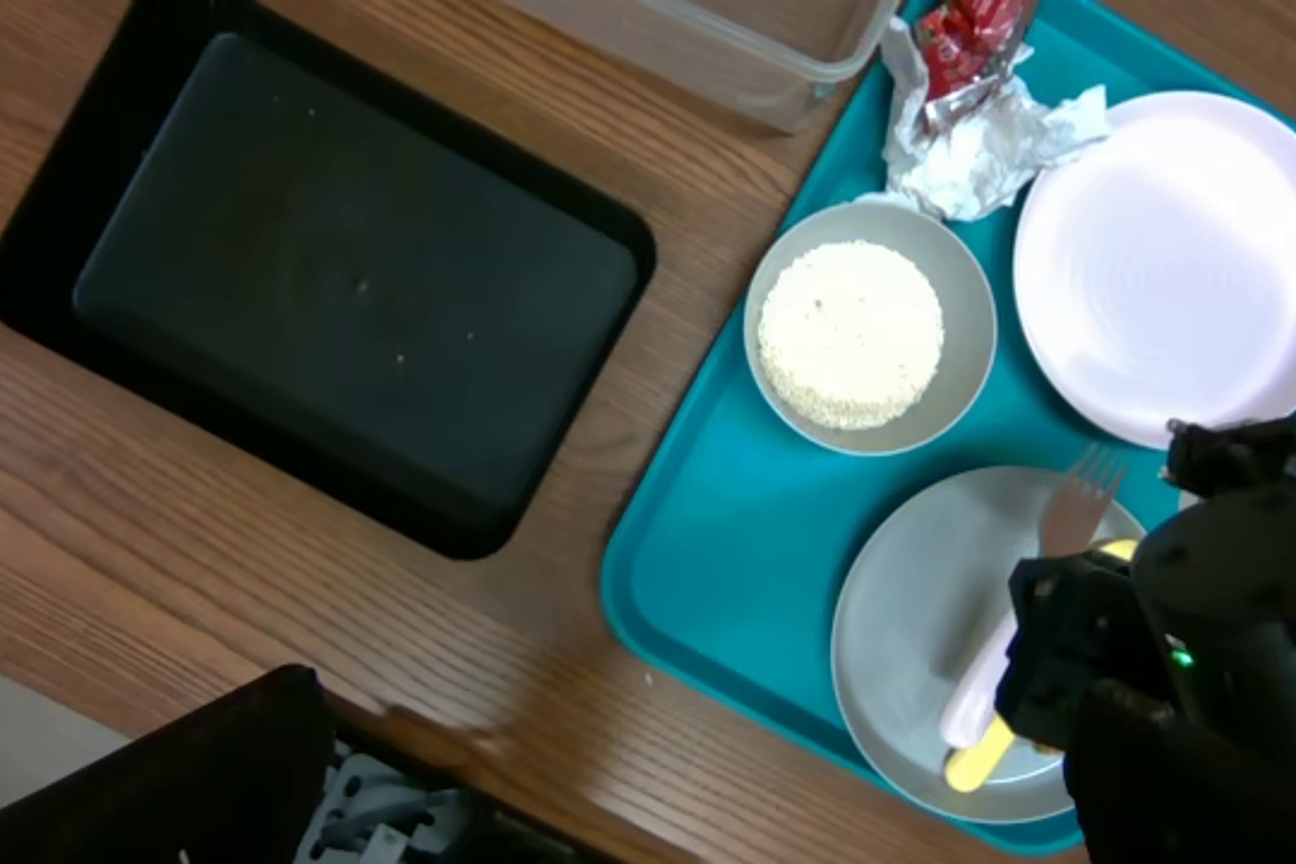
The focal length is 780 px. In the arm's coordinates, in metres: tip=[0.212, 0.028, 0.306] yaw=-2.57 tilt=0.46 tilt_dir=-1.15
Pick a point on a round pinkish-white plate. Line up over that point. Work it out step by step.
Round pinkish-white plate: pixel (1186, 265)
Where the gripper would land: (651, 497)
Error right in the image ≈ 0.286 m
Error up in the image ≈ 0.128 m
Image right, in the arm's axes = (cos(yaw), sin(yaw)) = (cos(-2.57), sin(-2.57)) = (-0.841, -0.541)
Image up, in the arm's axes = (-sin(yaw), cos(yaw)) = (0.541, -0.841)
Move = error right × image right + error up × image up = 0.286 × (-0.841, -0.541) + 0.128 × (0.541, -0.841) = (-0.171, -0.262) m
New position = tip + move = (0.212, 0.028) + (-0.171, -0.262) = (0.041, -0.234) m
Distance to move = √((-0.171)² + (-0.262)²) = 0.313 m
Already lined up (within 0.02 m)? 0.313 ≥ 0.02, so no
